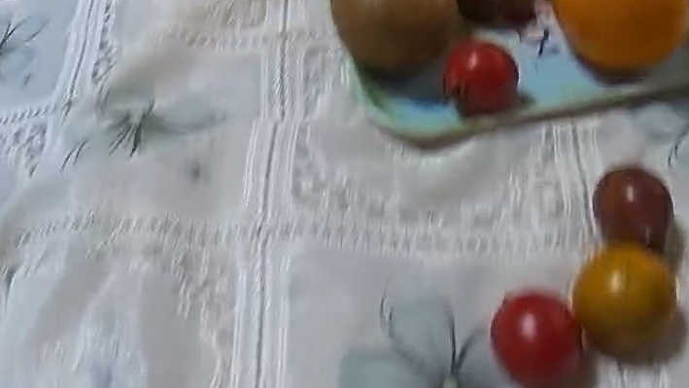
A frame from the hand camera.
(1) Which way should the dark tomato at [632, 206] slide to reach the nearer side edge of the photo, right or left?
Solution: Right.
(2) To keep the yellow tomato at [623, 295] in the shot while discarding one half, right or left, which half goes?
Solution: Left.
(3) Is this statement true or false: the red tomato at [536, 339] is not to the right of the kiwi?
Solution: False.
(4) Suppose the dark tomato at [632, 206] and the kiwi switched positions. On which side of the kiwi would the dark tomato at [632, 206] then be, right or left?
Solution: Left.
